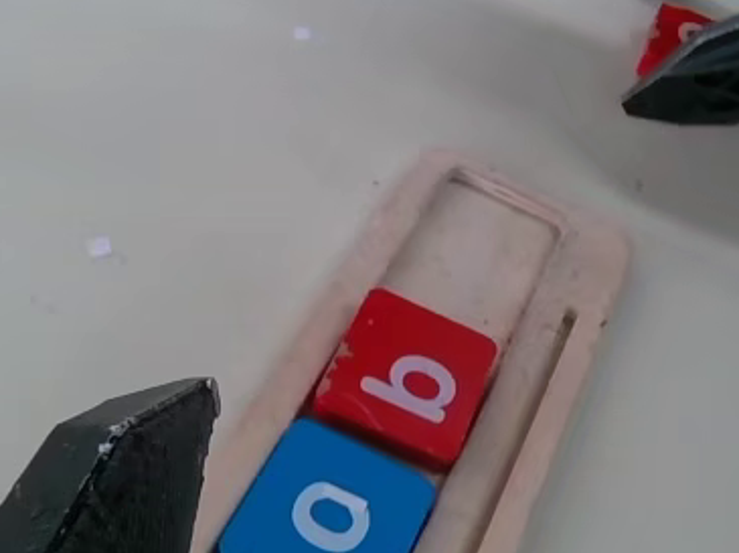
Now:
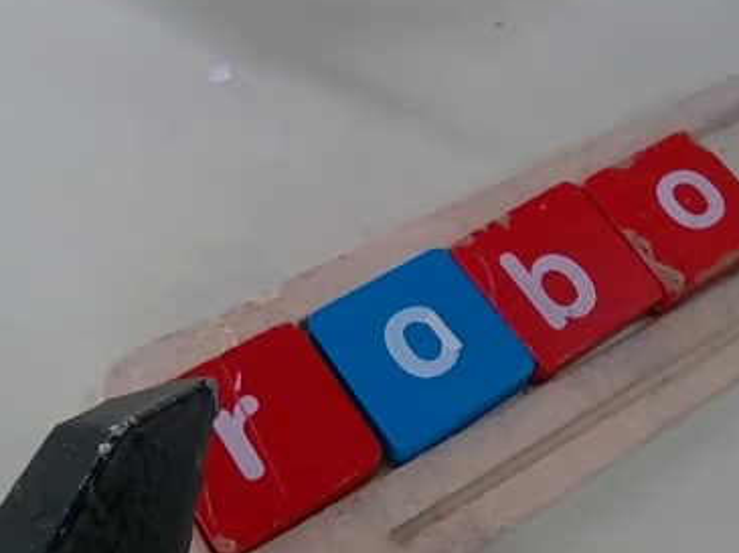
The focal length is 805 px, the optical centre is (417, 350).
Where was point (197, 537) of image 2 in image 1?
out of view
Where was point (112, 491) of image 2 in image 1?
on the gripper
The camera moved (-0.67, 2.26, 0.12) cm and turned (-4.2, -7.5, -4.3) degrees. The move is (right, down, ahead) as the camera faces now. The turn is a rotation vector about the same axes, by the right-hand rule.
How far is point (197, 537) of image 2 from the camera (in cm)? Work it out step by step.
In image 1: out of view, so can't triangulate
Estimated depth ≈ 13.2 cm
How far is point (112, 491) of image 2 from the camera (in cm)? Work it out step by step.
In image 1: it moves with the camera, so can't triangulate
Estimated depth ≈ 7.2 cm
